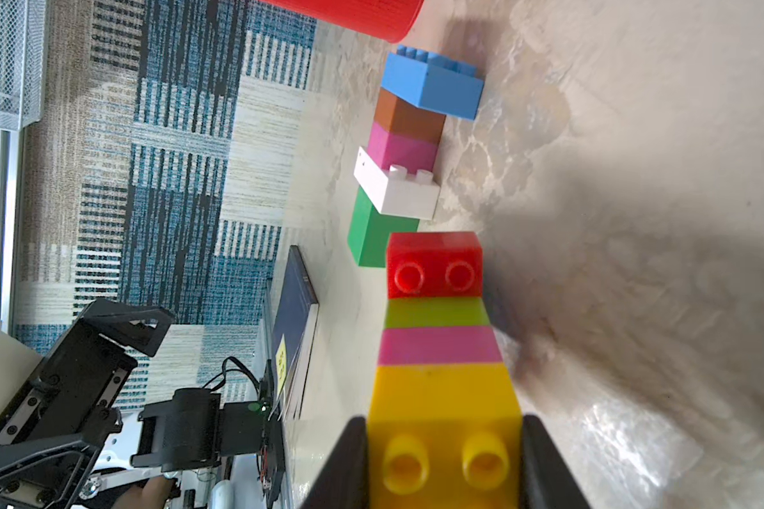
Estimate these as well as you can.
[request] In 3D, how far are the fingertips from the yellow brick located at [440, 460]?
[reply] 0.5 in from the fingertips.
